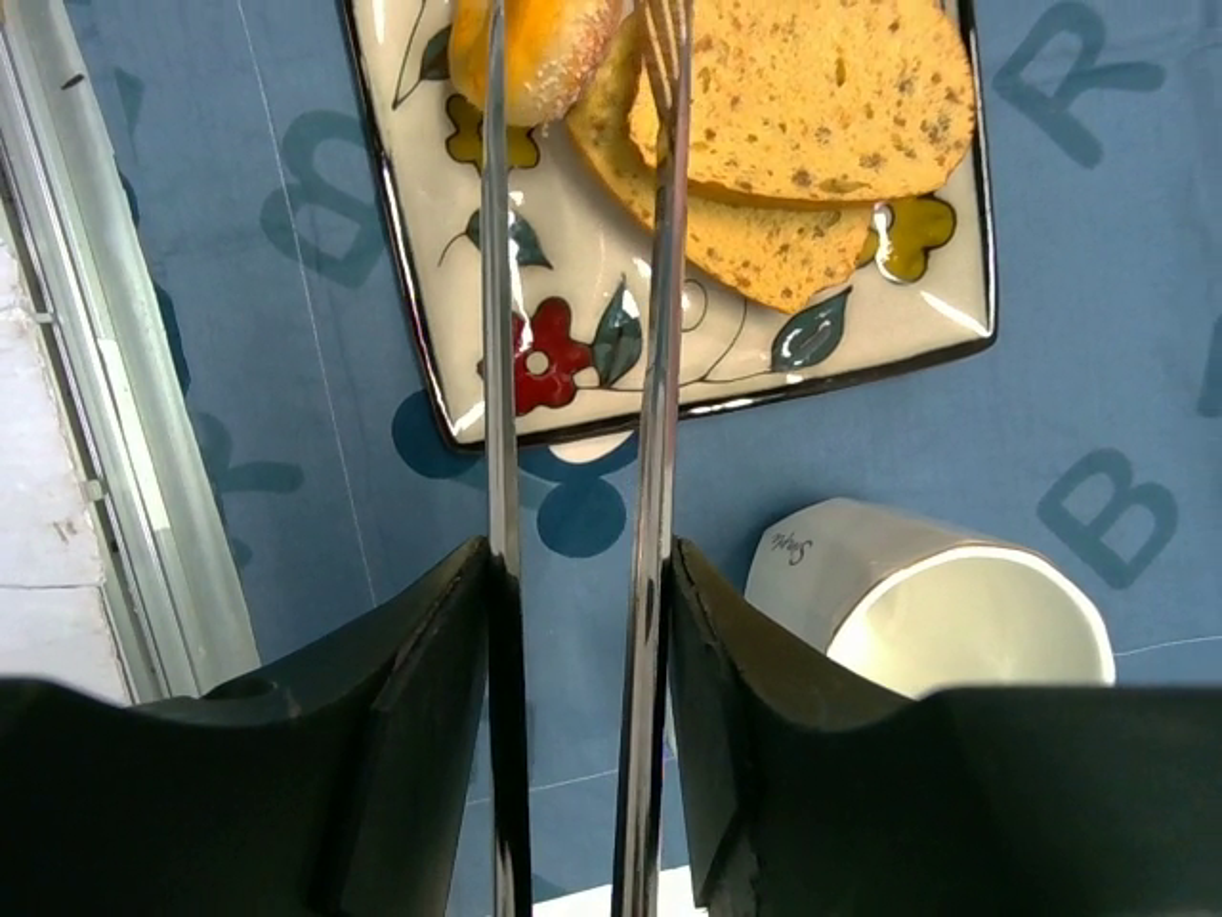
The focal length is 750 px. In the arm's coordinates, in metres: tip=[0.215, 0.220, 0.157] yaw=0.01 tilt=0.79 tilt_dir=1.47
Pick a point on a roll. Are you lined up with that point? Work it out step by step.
Roll: pixel (535, 48)
Where the gripper would land if it went straight down: (555, 474)
Offset right in the image ≈ -0.008 m
Offset up in the image ≈ 0.123 m
Image right, in the arm's axes = (cos(yaw), sin(yaw)) = (cos(0.01), sin(0.01)) = (1.000, 0.010)
Image up, in the arm's axes = (-sin(yaw), cos(yaw)) = (-0.010, 1.000)
Move = offset right · image right + offset up · image up = -0.008 · (1.000, 0.010) + 0.123 · (-0.010, 1.000) = (-0.009, 0.123) m
Target = tip + move = (0.215, 0.220) + (-0.009, 0.123) = (0.206, 0.343) m
Distance to move = √((-0.009)² + 0.123²) = 0.123 m
Lined up (within 0.02 m)? 0.123 ≥ 0.02, so no
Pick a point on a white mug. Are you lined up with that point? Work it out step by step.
White mug: pixel (955, 612)
Where the gripper would land if it went straight down: (555, 474)
Offset right in the image ≈ 0.133 m
Offset up in the image ≈ -0.040 m
Image right, in the arm's axes = (cos(yaw), sin(yaw)) = (cos(0.01), sin(0.01)) = (1.000, 0.010)
Image up, in the arm's axes = (-sin(yaw), cos(yaw)) = (-0.010, 1.000)
Move = offset right · image right + offset up · image up = 0.133 · (1.000, 0.010) + (-0.040) · (-0.010, 1.000) = (0.133, -0.039) m
Target = tip + move = (0.215, 0.220) + (0.133, -0.039) = (0.348, 0.181) m
Distance to move = √(0.133² + (-0.039)²) = 0.139 m
Lined up (within 0.02 m)? 0.139 ≥ 0.02, so no
